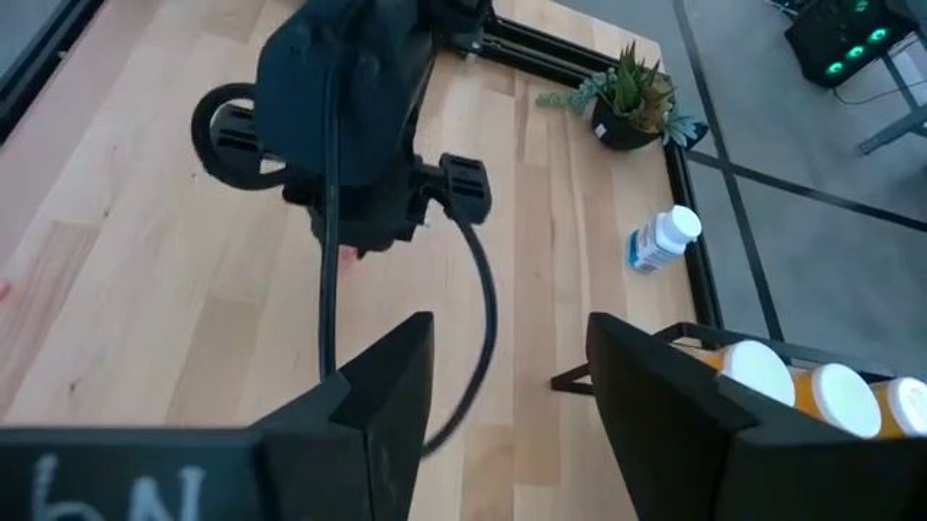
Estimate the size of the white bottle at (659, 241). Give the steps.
Physical size ≈ 9.3 cm
Edge pixels: (628, 265), (696, 214)
Apparent size = sqrt((696 - 628)^2 + (265 - 214)^2) = 85 px
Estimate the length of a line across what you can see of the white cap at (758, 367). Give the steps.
Physical size ≈ 4.6 cm
Edge pixels: (726, 351), (793, 384)
Apparent size = sqrt((793 - 726)^2 + (384 - 351)^2) = 75 px
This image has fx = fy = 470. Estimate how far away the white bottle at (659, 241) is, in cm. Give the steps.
Depth = focal length * physical size / apparent size = 470 * 9.3 / 85 = 51.4 cm
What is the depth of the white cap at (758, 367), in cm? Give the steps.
Depth = focal length * physical size / apparent size = 470 * 4.6 / 75 = 28.8 cm
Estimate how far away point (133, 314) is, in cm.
36.8
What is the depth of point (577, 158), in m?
0.625
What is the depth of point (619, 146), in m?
0.644
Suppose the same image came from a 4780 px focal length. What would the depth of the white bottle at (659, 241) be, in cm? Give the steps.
Depth = focal length * physical size / apparent size = 4780 * 9.3 / 85 = 523.0 cm
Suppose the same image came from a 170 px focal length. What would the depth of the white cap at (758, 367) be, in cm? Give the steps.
Depth = focal length * physical size / apparent size = 170 * 4.6 / 75 = 10.4 cm
